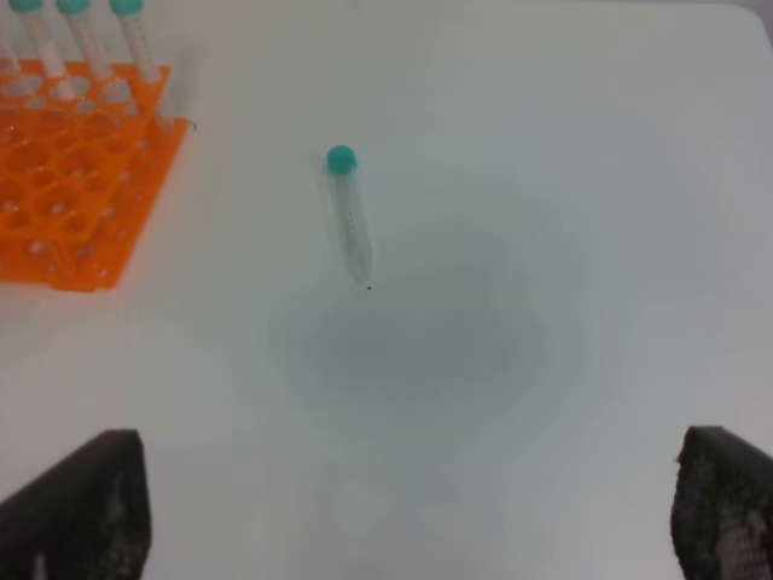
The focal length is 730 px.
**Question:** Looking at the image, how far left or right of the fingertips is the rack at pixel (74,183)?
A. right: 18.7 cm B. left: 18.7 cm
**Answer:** B

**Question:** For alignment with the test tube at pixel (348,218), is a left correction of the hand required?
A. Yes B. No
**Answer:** A

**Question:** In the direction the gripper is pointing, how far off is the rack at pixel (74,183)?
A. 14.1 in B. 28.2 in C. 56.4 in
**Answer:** A

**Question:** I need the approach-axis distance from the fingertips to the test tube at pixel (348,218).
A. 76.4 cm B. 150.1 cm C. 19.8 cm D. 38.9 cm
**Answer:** D

